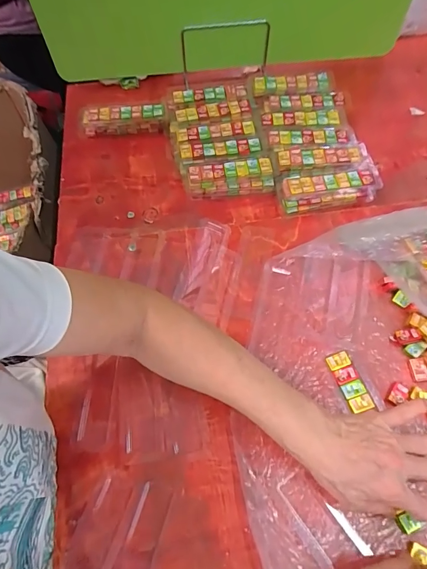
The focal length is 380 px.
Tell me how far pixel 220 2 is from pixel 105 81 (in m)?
0.256

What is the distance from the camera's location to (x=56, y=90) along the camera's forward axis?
1178 mm

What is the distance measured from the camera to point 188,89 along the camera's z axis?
64.2 cm

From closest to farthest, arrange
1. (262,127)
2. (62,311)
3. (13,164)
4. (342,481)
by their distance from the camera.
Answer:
(62,311) < (342,481) < (262,127) < (13,164)

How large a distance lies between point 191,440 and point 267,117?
487 millimetres

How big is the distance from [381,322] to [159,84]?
554 millimetres

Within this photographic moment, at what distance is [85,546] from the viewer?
14.57 inches

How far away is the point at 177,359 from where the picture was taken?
35.0 centimetres

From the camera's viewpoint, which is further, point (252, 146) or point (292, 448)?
point (252, 146)

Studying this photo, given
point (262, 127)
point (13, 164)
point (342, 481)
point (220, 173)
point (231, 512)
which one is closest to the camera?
point (342, 481)

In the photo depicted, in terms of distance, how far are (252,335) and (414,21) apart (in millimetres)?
742

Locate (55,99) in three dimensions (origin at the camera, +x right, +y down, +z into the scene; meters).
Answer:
(-0.511, -0.598, 1.218)

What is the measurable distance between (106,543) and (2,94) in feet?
2.817

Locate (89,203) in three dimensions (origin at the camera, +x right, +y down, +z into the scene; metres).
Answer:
(-0.186, -0.123, 0.570)

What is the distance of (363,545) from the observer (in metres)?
0.363

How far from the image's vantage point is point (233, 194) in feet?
1.862

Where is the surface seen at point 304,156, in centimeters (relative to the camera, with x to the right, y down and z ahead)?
(13.5, -19.0, 56.1)

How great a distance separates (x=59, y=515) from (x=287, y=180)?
492mm

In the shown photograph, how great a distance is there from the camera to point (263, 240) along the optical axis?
53.1cm

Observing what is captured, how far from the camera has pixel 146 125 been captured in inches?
24.45

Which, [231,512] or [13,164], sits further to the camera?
[13,164]

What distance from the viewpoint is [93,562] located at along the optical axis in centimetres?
36.4
